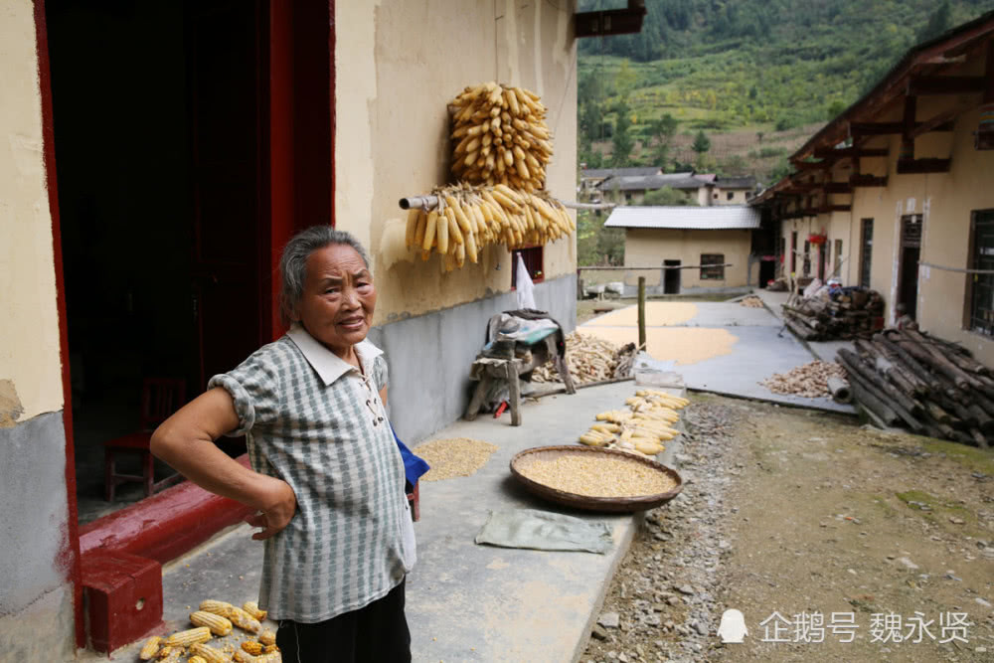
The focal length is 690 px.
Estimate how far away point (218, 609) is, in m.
3.303
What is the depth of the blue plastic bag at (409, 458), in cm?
228.1
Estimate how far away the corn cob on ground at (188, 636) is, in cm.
303.3
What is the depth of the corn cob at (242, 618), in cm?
324.6
